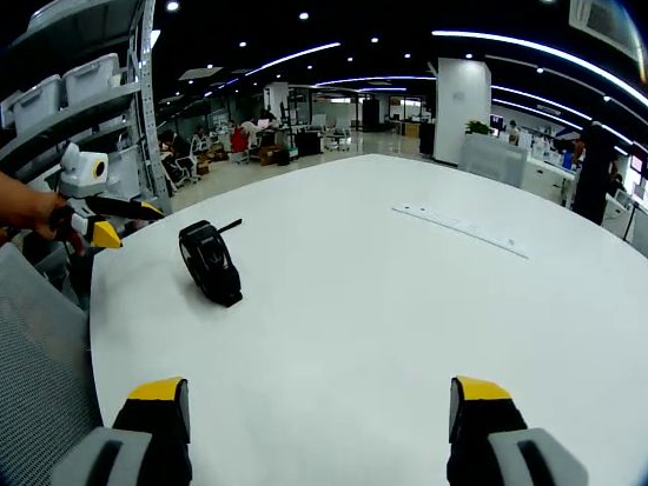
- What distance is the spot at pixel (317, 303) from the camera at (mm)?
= 272
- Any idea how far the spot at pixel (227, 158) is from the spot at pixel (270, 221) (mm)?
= 5432
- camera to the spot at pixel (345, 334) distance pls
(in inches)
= 9.0
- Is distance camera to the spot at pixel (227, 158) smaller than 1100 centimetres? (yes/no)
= Yes.
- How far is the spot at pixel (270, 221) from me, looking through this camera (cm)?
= 47.5
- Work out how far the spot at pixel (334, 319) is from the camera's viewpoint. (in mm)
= 248
